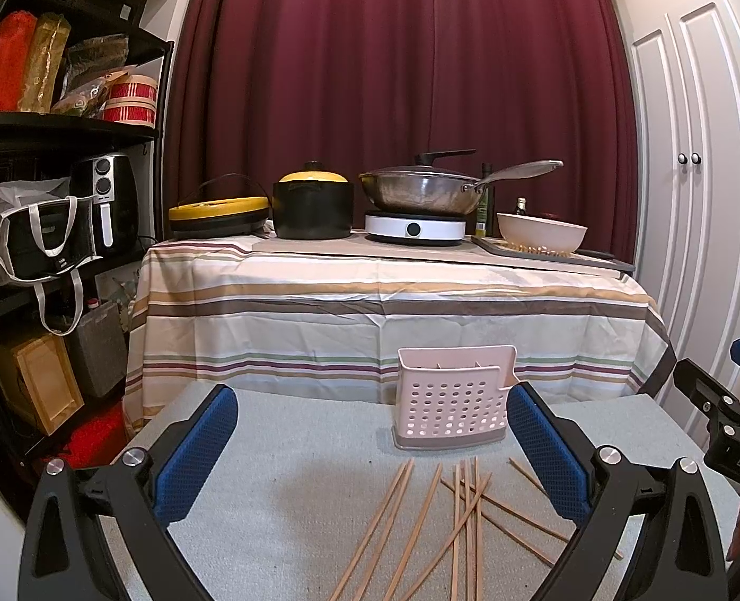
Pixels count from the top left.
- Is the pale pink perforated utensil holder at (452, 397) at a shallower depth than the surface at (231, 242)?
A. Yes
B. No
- A
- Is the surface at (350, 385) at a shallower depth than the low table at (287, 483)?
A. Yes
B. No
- B
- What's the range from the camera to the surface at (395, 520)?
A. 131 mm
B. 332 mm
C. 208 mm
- B
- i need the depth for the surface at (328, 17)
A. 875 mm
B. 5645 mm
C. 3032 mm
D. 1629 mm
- A
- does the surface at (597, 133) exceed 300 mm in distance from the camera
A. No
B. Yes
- B
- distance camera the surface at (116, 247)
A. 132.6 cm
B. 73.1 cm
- B
